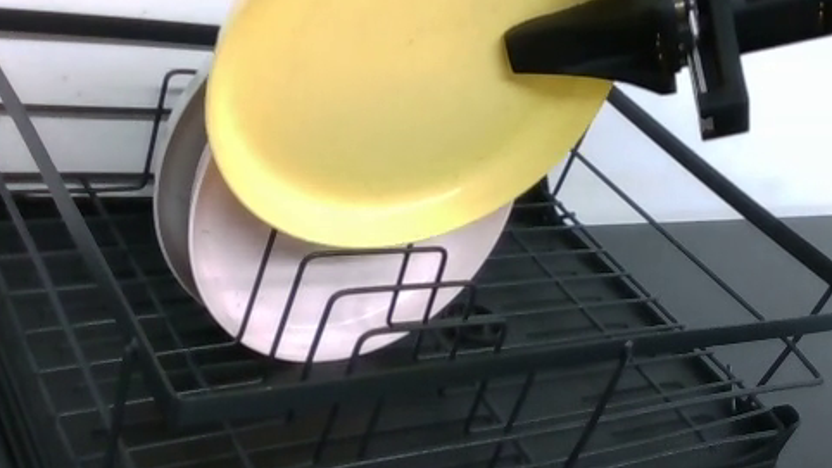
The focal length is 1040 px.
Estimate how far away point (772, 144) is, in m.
0.97
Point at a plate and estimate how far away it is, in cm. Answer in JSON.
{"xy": [373, 121], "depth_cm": 46.4}
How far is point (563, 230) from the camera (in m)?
0.81
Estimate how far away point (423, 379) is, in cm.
39.9
